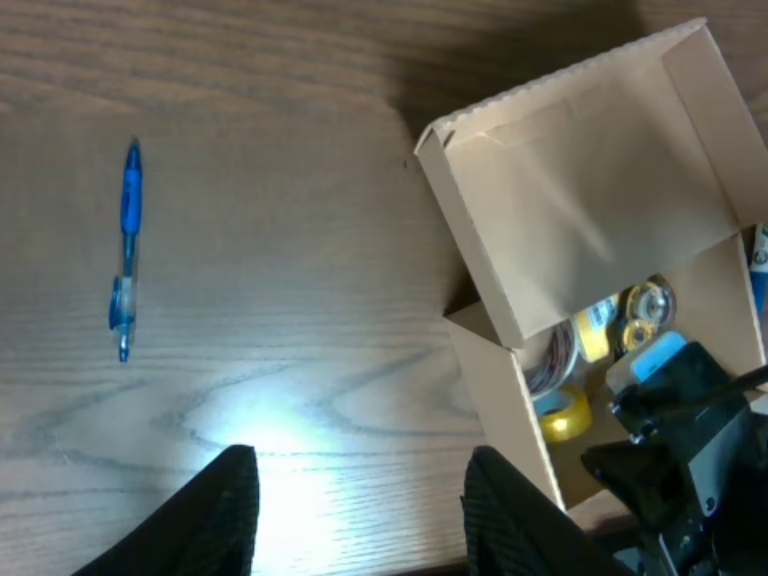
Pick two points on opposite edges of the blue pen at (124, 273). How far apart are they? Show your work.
Actual span: about 14.5 cm
Edge pixels: (120, 359), (131, 141)
Span in the image = sqrt((131 - 120)^2 + (359 - 141)^2) = 218 px
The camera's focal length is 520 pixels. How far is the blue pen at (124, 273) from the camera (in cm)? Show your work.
Distance = focal length * actual span / span in the image = 520 * 14.5 / 218 = 34.6 cm
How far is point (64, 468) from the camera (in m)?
0.36
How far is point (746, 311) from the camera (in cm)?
37.2
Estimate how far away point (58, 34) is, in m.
0.32
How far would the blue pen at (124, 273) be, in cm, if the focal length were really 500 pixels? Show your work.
Distance = focal length * actual span / span in the image = 500 * 14.5 / 218 = 33.3 cm
